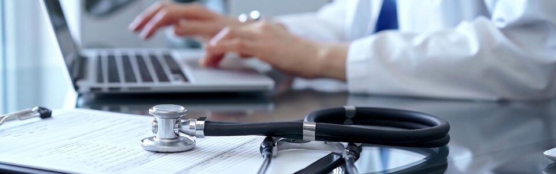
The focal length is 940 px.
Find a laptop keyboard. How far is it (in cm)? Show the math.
Position in the image: (139, 67)
Edge pixels: (97, 67), (183, 72)
Span in pixels = √((183 − 97)² + (72 − 67)²) = 86 px
Actual span ≈ 11.8 cm
Distance = focal length × actual span / span in pixels = 940 × 11.8 / 86 = 129.0 cm
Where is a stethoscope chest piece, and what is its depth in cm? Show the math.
Position in the image: (166, 133)
Edge pixels: (166, 104), (168, 152)
Span in pixels = √((168 − 166)² + (152 − 104)²) = 48 px
Actual span ≈ 4.1 cm
Distance = focal length × actual span / span in pixels = 940 × 4.1 / 48 = 80.3 cm
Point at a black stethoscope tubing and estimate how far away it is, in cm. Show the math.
Position in the image: (353, 131)
Edge pixels: (205, 126), (449, 129)
Span in pixels = √((449 − 205)² + (129 − 126)²) = 244 px
Actual span ≈ 21.4 cm
Distance = focal length × actual span / span in pixels = 940 × 21.4 / 244 = 82.4 cm
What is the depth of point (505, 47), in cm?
114.9
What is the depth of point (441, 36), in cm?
118.8
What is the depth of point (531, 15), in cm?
113.1
